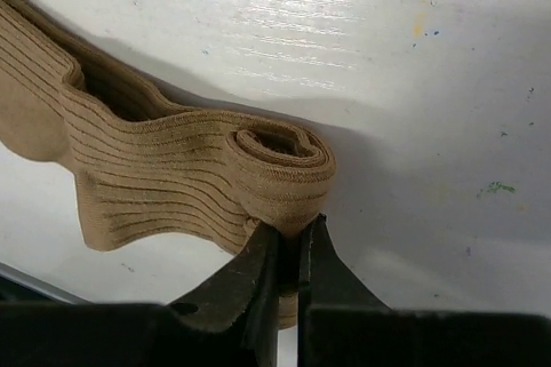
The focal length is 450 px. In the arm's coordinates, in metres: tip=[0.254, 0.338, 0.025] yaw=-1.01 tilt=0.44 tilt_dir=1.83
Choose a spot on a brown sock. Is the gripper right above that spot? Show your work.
Brown sock: at (158, 165)
Spot straight below the gripper: (312, 196)
Error right in the image ≈ -0.054 m
Error up in the image ≈ 0.006 m
Image right, in the arm's axes = (cos(yaw), sin(yaw)) = (cos(-1.01), sin(-1.01)) = (0.532, -0.847)
Image up, in the arm's axes = (-sin(yaw), cos(yaw)) = (0.847, 0.532)
Move = error right · image right + error up · image up = -0.054 · (0.532, -0.847) + 0.006 · (0.847, 0.532) = (-0.024, 0.049) m
Goal = tip + move = (0.254, 0.338) + (-0.024, 0.049) = (0.230, 0.387) m
Length of the move = √((-0.024)² + 0.049²) = 0.055 m
Lined up (within 0.02 m)? 0.055 ≥ 0.02, so no
